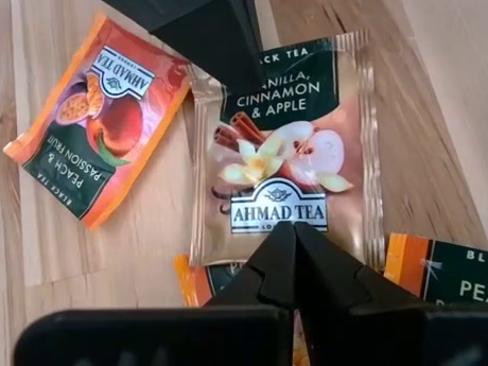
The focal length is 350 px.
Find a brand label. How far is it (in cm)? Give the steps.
Location: (125, 77)
Edge pixels: (108, 96), (130, 60)
Size in the image = √((130 − 108)² + (96 − 60)²) = 42 px
Real size ≈ 1.8 cm
Depth = focal length × real size / size in the image = 350 × 1.8 / 42 = 15.0 cm
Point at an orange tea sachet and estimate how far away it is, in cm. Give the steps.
Location: (85, 147)
Edge pixels: (51, 191), (154, 47)
Size in the image = √((154 − 51)² + (191 − 47)²) = 177 px
Real size ≈ 7.5 cm
Depth = focal length × real size / size in the image = 350 × 7.5 / 177 = 14.8 cm
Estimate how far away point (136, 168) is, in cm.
13.5
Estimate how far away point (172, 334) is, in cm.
3.5
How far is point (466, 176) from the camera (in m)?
0.101
